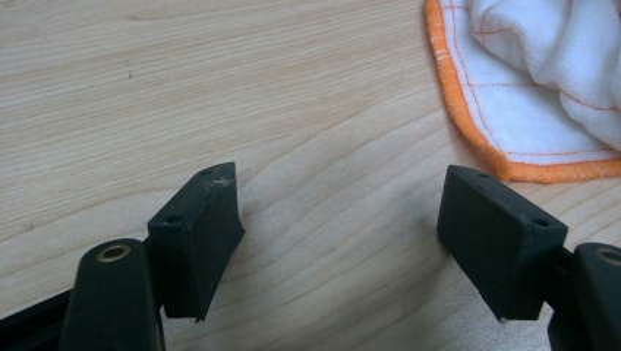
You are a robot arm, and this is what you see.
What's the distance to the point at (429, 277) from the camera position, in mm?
99 millimetres

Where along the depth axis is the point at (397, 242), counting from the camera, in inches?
4.1 inches

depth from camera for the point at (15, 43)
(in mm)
147 millimetres

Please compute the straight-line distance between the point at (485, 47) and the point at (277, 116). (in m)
0.103 metres

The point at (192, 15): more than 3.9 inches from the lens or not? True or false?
True

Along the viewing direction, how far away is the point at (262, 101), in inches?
5.2 inches

